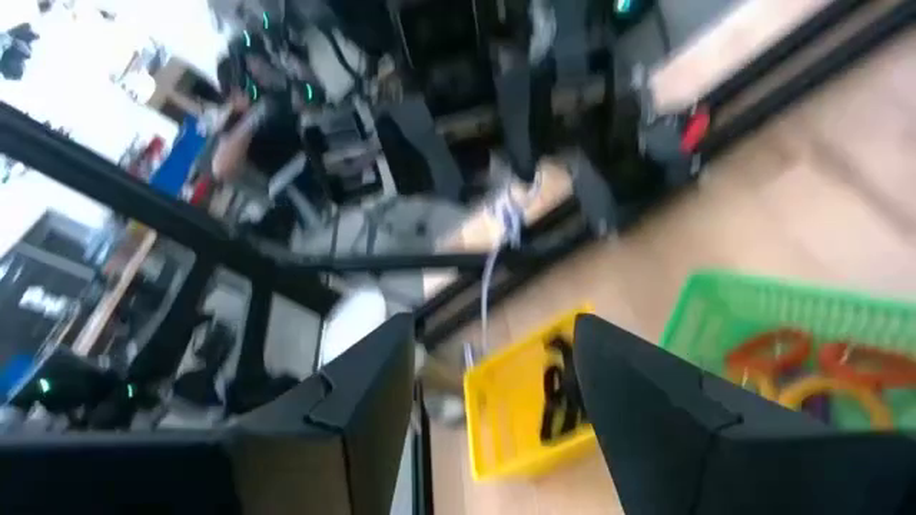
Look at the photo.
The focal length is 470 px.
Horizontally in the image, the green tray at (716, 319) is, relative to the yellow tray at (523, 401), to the right.
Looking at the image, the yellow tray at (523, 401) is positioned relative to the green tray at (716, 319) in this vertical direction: down.
